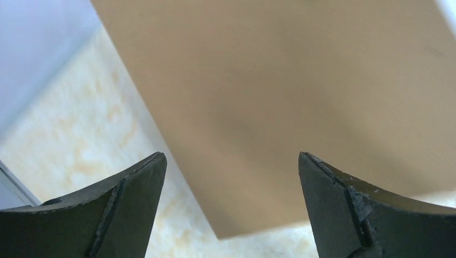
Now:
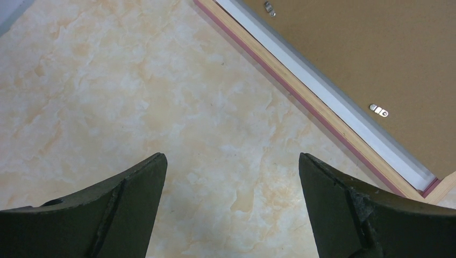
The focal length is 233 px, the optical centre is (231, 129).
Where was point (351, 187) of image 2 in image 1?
on the gripper
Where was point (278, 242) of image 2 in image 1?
hidden
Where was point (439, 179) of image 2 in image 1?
out of view
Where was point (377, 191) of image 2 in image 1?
on the gripper
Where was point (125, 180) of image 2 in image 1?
on the gripper
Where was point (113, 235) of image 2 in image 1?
on the gripper
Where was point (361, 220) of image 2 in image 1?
on the gripper
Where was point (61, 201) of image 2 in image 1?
on the gripper
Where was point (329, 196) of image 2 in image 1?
on the gripper
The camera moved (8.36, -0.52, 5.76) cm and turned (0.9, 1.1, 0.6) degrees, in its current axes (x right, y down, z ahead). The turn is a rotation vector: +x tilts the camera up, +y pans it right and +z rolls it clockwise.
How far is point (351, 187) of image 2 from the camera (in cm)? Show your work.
Match in image 1: it moves with the camera, so can't triangulate
Depth by eye ≈ 9.0 cm
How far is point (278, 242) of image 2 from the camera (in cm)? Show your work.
Match in image 1: hidden, so can't triangulate
Depth by eye ≈ 31.6 cm
